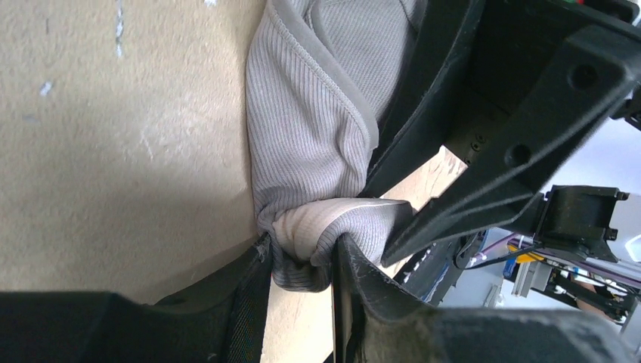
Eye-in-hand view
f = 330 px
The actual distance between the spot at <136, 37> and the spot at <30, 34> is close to 0.023 metres.
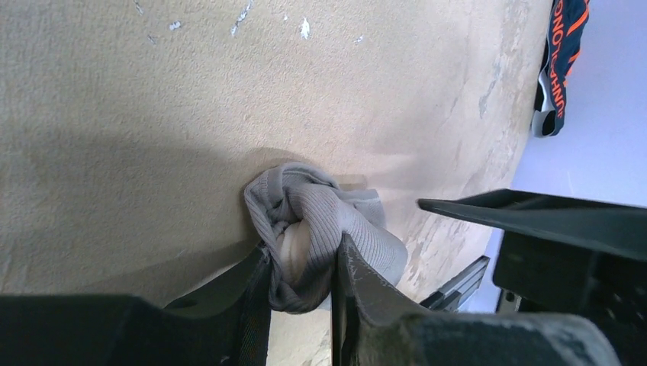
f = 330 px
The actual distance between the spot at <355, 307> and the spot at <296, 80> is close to 0.098 metres.
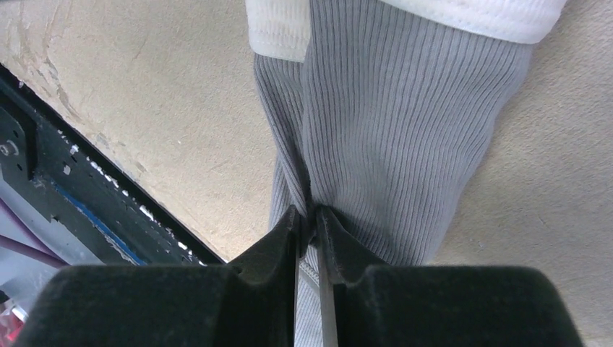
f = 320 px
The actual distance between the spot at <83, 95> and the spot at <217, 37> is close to 0.126 metres.
